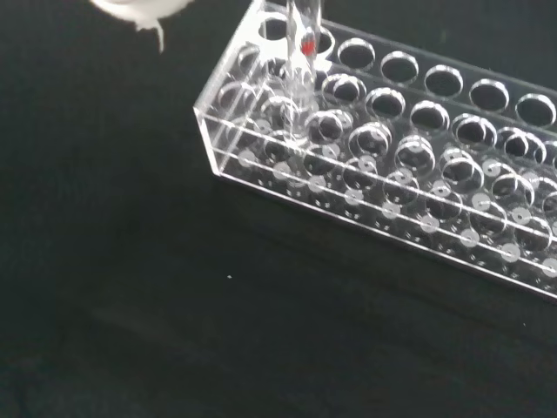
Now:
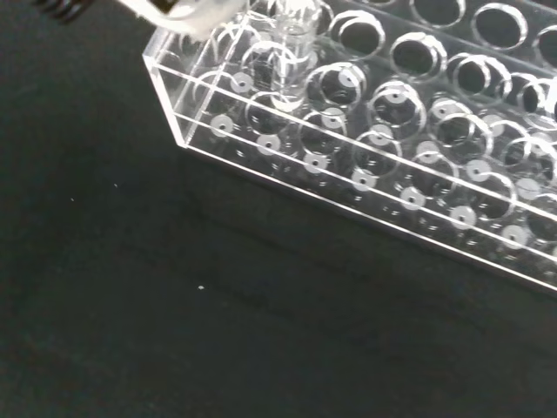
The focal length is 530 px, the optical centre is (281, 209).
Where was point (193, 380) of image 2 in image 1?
[226, 345]
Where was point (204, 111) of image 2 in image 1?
[234, 146]
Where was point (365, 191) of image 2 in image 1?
[356, 204]
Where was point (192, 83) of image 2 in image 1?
[226, 126]
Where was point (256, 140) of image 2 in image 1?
[272, 167]
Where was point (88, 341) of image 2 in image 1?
[149, 316]
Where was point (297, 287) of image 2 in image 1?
[304, 277]
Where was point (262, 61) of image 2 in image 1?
[277, 111]
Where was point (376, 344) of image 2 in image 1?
[364, 319]
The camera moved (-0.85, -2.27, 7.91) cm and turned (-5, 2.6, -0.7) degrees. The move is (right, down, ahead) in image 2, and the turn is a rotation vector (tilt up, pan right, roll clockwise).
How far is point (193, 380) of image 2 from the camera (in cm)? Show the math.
Same point in image 1: (226, 345)
Lens distortion: small
Corrected for the turn = (226, 345) rotated by (5, -2.6, 0.7) degrees = (201, 296)
Parallax in y = 296 − 380 = -84 px
Pixels from centre = 296 − 209 = 87 px
Depth = (focal length × move down − pixels from centre × move ahead) / parallax = (530 × (-2.27) − 87 × 7.91) / (-84) = (-1203.1 − 688.17) / (-84) = -1891.27 / (-84) = 22.5 cm
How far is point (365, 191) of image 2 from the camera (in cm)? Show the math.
Same point in image 1: (356, 204)
Lens distortion: small
Corrected for the turn = (356, 204) rotated by (5, -2.6, 0.7) degrees = (332, 159)
Parallax in x = 332 − 365 = -33 px
Pixels from centre = 332 − 281 = 51 px
Depth = (focal length × move right − pixels from centre × move ahead) / parallax = (530 × (-0.85) − 51 × 7.91) / (-33) = (-450.5 − 403.41) / (-33) = -853.91 / (-33) = 25.9 cm
